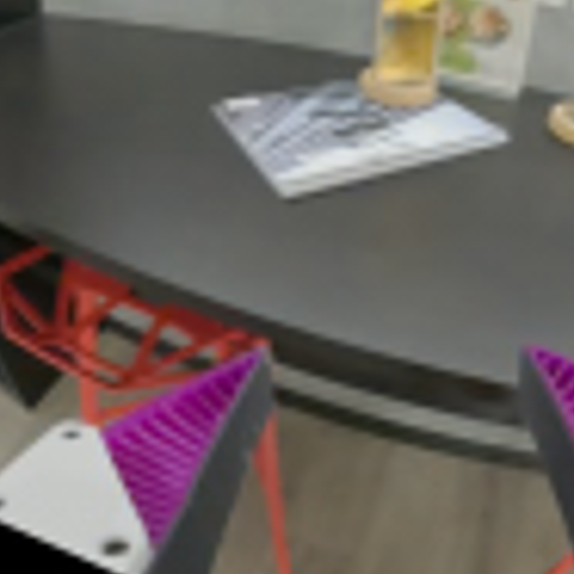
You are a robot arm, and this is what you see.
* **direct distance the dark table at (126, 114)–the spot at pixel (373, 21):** 43.8 cm.
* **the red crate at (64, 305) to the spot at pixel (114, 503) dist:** 75.4 cm.
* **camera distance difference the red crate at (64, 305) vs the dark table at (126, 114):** 10.5 cm.
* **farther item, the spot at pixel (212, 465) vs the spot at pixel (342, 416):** The spot at pixel (342, 416).
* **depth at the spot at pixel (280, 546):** 100.3 cm.
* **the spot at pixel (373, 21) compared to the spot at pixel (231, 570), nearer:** The spot at pixel (373, 21).
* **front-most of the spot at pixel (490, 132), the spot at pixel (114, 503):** The spot at pixel (114, 503).
